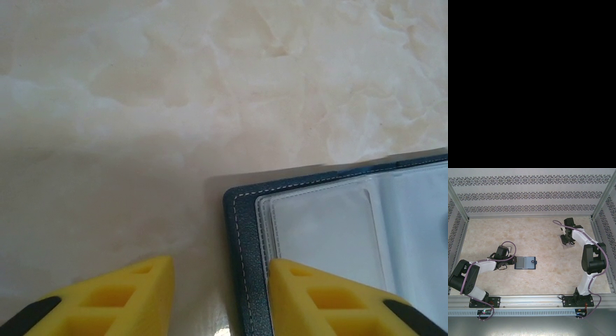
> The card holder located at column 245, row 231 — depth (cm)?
10.4
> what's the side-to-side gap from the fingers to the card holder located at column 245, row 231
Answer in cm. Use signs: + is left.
-0.9
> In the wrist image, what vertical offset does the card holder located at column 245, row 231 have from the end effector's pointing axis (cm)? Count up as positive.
0.5
